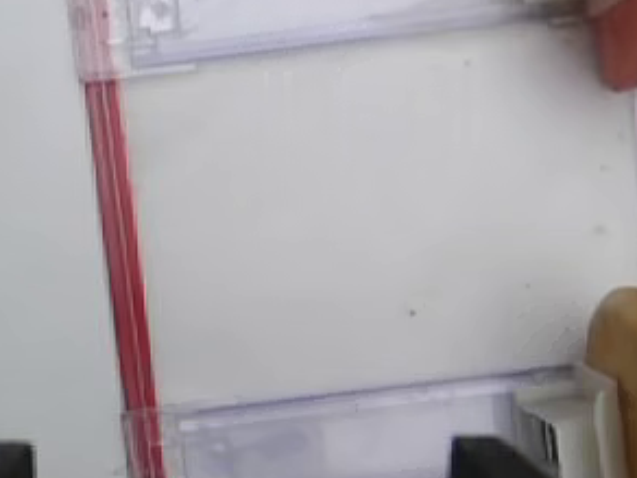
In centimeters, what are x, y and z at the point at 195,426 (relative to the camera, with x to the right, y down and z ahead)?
(-3.8, 5.9, 33.0)

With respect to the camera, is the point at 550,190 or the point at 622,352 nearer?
the point at 622,352

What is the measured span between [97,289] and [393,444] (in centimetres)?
10.4

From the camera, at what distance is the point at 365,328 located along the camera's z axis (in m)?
0.331

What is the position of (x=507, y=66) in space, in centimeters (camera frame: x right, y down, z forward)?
(5.6, -5.2, 33.0)

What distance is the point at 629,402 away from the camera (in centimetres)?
27.7

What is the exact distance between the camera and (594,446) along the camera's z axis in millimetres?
290

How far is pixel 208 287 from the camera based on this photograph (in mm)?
328

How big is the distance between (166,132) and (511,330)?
0.401ft

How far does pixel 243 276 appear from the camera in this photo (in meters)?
0.329

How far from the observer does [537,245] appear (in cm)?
33.3

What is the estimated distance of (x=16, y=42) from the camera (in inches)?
12.67

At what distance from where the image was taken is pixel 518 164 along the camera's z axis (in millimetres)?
331

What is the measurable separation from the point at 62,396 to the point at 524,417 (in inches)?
5.56

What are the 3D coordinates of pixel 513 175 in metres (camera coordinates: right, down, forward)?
(0.059, -0.019, 0.332)

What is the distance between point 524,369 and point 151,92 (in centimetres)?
14.3

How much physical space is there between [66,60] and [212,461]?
0.433 ft

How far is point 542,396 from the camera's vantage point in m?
0.325

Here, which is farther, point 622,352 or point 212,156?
point 212,156

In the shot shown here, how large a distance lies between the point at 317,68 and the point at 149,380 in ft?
0.358
